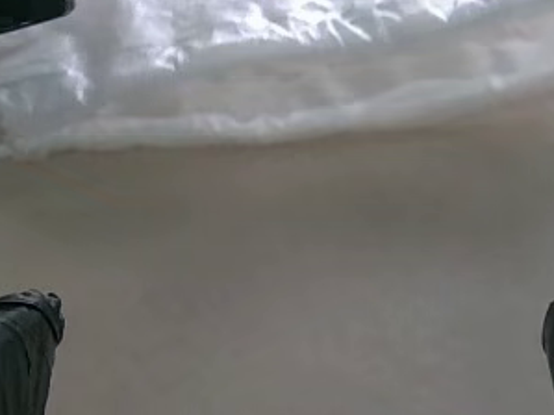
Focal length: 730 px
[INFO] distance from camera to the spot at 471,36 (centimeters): 20.7
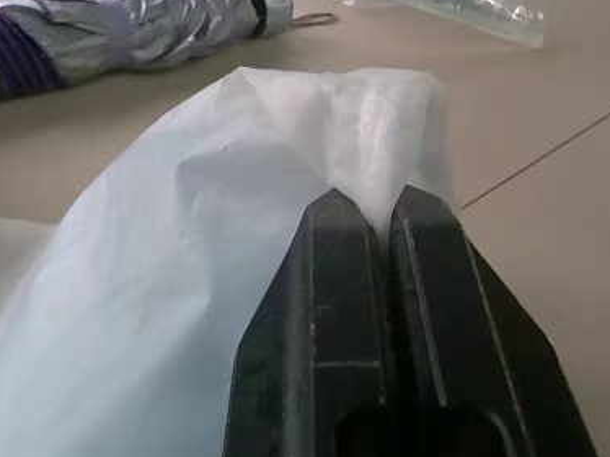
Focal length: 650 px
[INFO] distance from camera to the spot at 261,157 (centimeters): 10.7
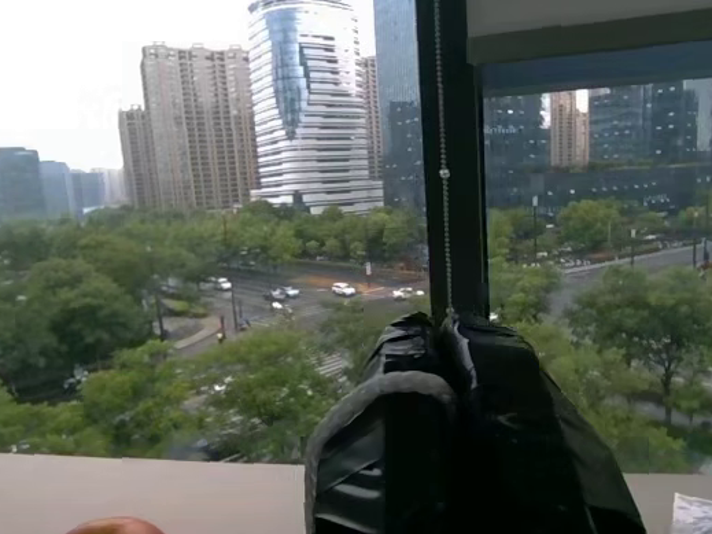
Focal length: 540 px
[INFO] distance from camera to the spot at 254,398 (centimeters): 92.0
